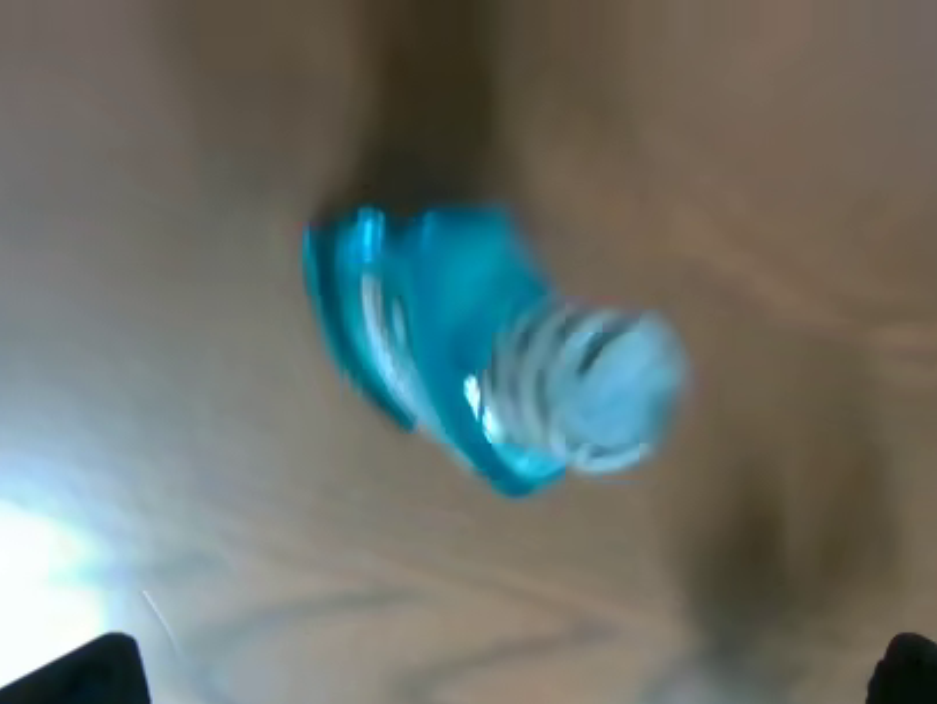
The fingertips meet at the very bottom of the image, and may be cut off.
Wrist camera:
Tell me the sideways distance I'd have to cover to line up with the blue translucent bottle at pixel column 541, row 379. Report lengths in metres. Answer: right by 0.012 metres
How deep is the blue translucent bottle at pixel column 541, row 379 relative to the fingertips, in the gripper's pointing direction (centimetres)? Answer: 10.3 centimetres
